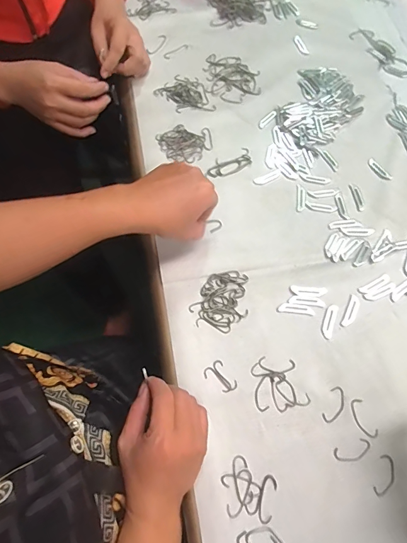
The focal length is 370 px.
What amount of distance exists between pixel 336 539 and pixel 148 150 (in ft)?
1.67

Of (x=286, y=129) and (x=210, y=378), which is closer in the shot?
(x=210, y=378)

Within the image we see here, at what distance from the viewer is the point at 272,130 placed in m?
0.54

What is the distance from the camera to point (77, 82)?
0.49 metres

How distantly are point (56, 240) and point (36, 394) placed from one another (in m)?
0.14

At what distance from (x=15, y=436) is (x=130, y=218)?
8.20 inches

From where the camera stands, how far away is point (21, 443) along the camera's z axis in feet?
0.86

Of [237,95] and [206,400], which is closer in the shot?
[206,400]

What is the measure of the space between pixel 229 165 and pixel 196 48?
0.24 meters

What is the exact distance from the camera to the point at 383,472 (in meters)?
0.37

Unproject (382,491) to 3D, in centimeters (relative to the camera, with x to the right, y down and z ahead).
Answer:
(17.4, 21.4, 36.3)

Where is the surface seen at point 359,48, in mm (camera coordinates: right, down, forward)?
(253, -361, 606)

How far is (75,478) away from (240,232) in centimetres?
32.2

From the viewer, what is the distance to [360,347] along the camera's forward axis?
16.48 inches

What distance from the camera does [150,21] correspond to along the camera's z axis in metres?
0.63

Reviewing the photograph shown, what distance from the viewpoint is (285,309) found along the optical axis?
0.44 metres

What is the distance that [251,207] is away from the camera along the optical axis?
0.49 meters

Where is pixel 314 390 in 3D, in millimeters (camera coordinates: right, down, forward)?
(119, 128, 401)

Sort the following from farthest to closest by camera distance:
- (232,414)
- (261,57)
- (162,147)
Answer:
(261,57) > (162,147) > (232,414)

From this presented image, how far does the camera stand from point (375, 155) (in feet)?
1.71

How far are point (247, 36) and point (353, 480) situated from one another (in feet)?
2.15

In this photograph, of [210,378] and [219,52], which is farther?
[219,52]

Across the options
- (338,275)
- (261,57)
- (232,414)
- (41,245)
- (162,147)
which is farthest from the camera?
(261,57)
